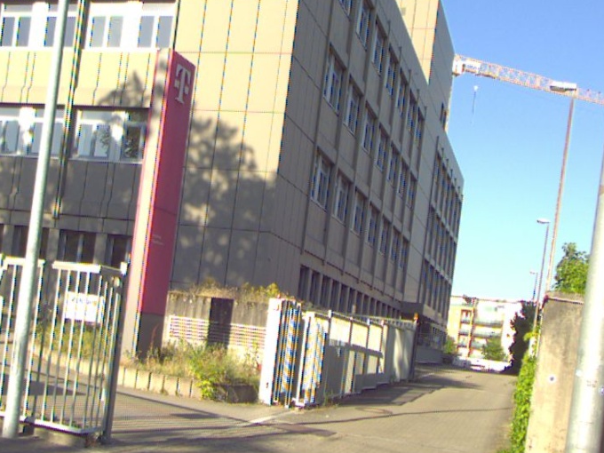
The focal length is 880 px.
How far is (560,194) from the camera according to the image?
2753 centimetres

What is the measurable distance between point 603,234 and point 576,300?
1.03 m

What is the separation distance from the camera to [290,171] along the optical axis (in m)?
37.3

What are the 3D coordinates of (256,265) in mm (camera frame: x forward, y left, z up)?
(35212, 1866, -1509)

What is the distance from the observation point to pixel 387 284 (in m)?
63.2

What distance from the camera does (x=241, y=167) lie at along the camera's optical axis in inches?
1418

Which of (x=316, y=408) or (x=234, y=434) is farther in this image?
(x=316, y=408)

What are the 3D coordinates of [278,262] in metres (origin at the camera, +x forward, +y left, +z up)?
(36.73, 1.03, -1.46)

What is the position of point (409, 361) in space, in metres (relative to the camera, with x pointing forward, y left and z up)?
(32.32, -3.91, -4.78)

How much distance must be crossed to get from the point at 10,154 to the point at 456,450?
3032 centimetres

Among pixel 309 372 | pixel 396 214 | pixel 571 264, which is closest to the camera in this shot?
pixel 571 264

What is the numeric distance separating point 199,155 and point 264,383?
20504 millimetres

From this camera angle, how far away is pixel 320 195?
43.5 m

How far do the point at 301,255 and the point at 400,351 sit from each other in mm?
11368

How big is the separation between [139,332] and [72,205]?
22029 millimetres

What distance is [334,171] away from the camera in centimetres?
4460

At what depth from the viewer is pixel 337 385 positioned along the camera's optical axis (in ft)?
65.6

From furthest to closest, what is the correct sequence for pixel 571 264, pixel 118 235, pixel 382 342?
pixel 118 235
pixel 382 342
pixel 571 264

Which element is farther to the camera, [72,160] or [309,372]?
[72,160]

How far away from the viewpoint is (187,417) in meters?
13.3

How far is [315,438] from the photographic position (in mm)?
13266

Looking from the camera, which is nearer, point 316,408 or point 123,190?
point 316,408

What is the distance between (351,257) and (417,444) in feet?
120
